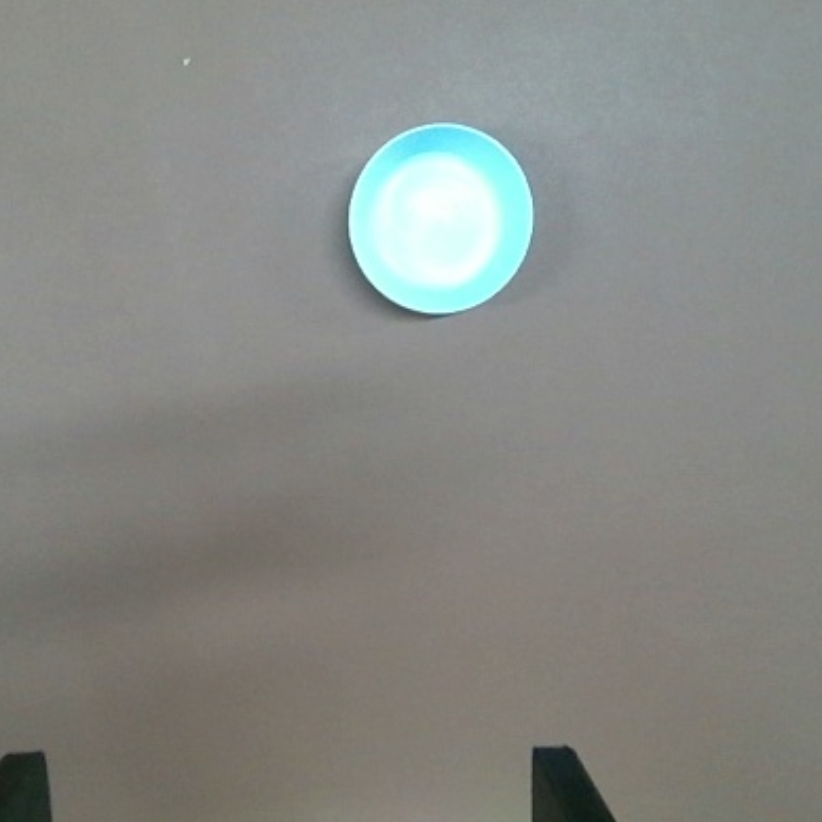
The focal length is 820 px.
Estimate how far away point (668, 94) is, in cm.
54.6
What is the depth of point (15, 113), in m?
0.561
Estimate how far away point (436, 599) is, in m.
0.643
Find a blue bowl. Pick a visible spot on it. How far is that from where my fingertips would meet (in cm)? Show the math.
Where the fingertips would meet: at (291, 761), depth: about 16.4 cm
Blue bowl: at (440, 206), depth: about 56.4 cm
Forward = object depth - fingertip depth = 56.4 - 16.4 = 40.0 cm
Right of the fingertips: about 7.6 cm
Down from the fingertips: about -23.8 cm
Straight-line distance = sqrt(forward^2 + right^2 + down^2) = sqrt(40.0^2 + 7.6^2 + (-23.8)^2) = 47.2 cm
